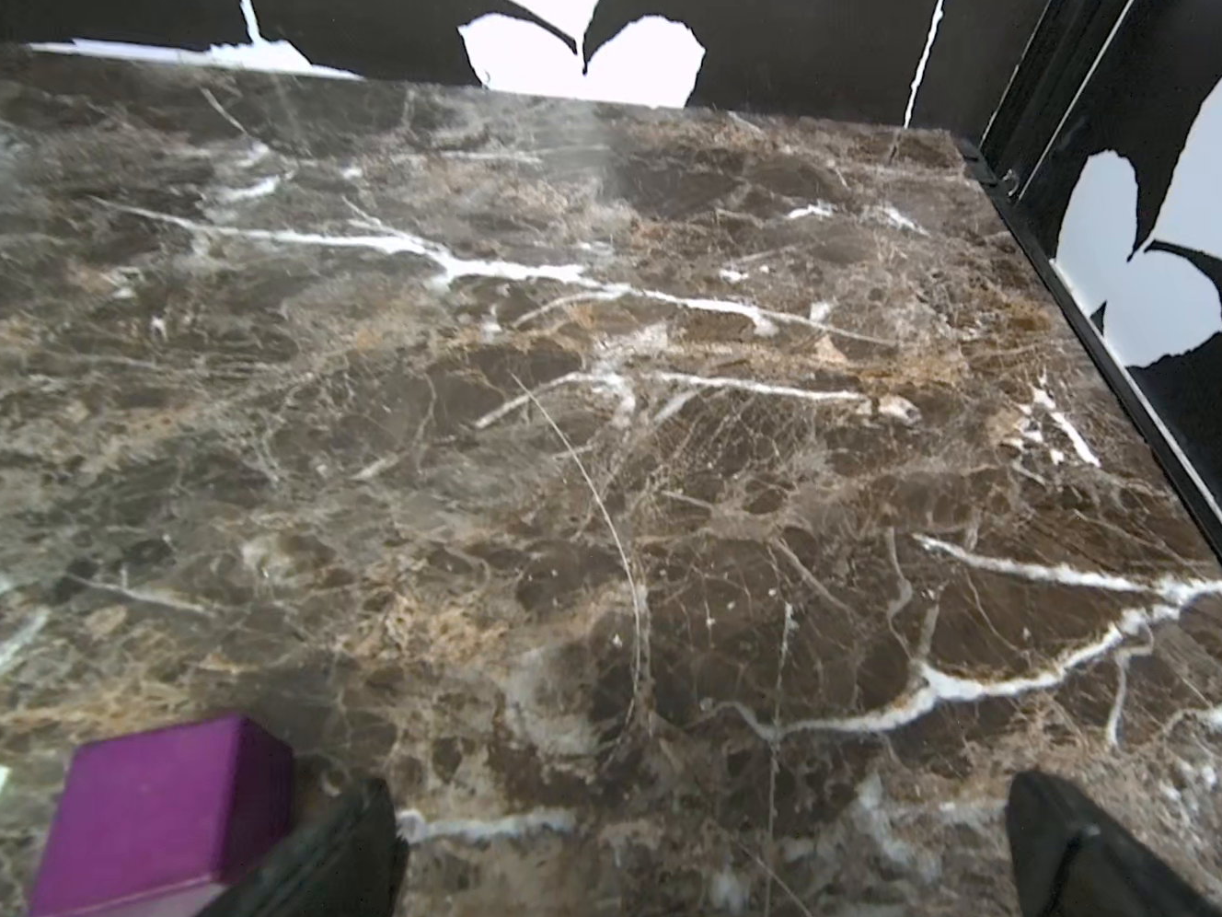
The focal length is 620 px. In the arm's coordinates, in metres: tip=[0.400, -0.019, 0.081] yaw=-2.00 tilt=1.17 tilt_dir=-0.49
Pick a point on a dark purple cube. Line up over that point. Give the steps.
Dark purple cube: pixel (173, 809)
Going straight down, the gripper lands at: (664, 874)
Error right in the picture ≈ -0.096 m
Error up in the picture ≈ 0.002 m
Picture right, in the arm's axes = (cos(yaw), sin(yaw)) = (cos(-2.00), sin(-2.00)) = (-0.416, -0.909)
Picture up, in the arm's axes = (-sin(yaw), cos(yaw)) = (0.909, -0.416)
Move = error right · picture right + error up · picture up = -0.096 · (-0.416, -0.909) + 0.002 · (0.909, -0.416) = (0.042, 0.086) m
New position = tip + move = (0.400, -0.019) + (0.042, 0.086) = (0.442, 0.067) m
Length of the move = √(0.042² + 0.086²) = 0.096 m
Lined up before moving (within 0.02 m)? 0.096 ≥ 0.02, so no
